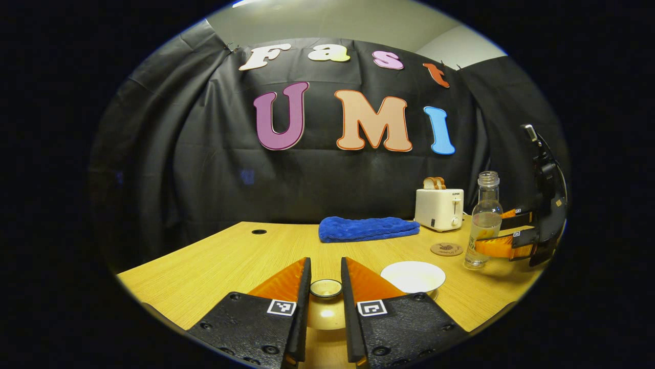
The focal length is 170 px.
depth at the spot at pixel (369, 171): 65.1 cm
distance between the toaster near (439, 209) and the coaster near (446, 249): 19.4 cm
nearer to lens (the toaster near (439, 209) / the coaster near (446, 249)): the coaster
